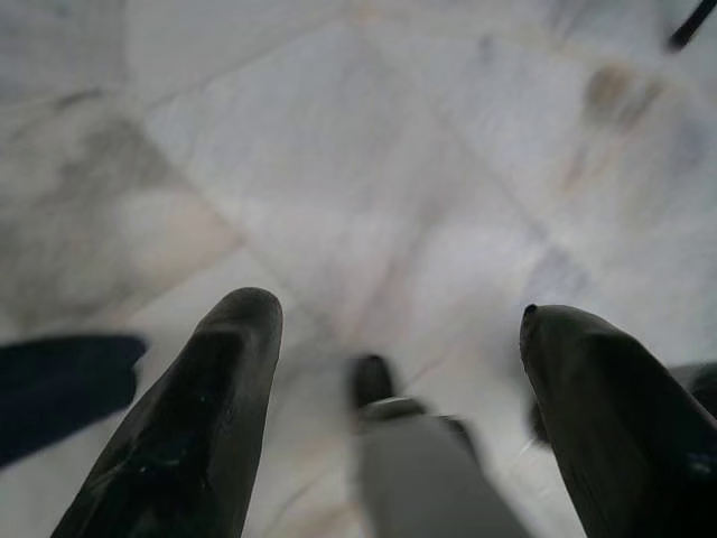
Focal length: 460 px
- At what distance from the camera does point (407, 380) appear in centimeters?
- 63.9 cm
- From the camera's point of view, is point (542, 121) more than 40 cm away?
- yes
- From the camera's point of view, is point (363, 81) more than 38 cm away?
- yes
- How far is point (571, 156) from me, looking through this camera in centimeters?
- 65.7 cm
- Could you estimate how far point (347, 71) is from the camera in centimeters?
- 64.2 cm
- Please report the distance between the lens and point (149, 91). (Unit: centimeters)
- 64.0 cm
- Taking depth into account, what's the distance between point (363, 81) and point (347, 71) in centimeters?
- 2.6 cm
